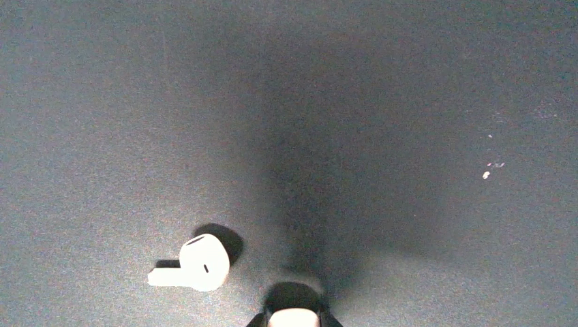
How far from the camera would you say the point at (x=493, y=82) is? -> 3.5 inches
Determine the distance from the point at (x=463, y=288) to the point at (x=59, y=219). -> 5.8 inches
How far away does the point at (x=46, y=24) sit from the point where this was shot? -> 3.7 inches
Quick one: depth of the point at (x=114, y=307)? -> 4.5 inches
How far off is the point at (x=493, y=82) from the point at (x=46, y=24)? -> 5.6 inches
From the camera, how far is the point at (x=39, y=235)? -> 4.3 inches
